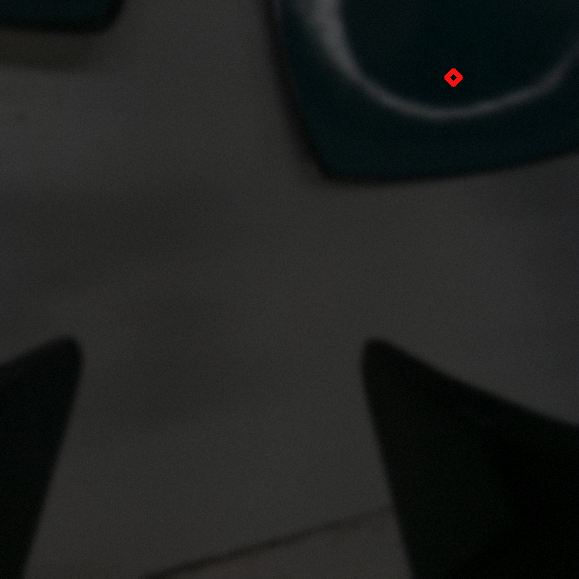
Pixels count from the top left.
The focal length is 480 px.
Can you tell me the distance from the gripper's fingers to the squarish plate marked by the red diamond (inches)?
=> 8.4 inches.
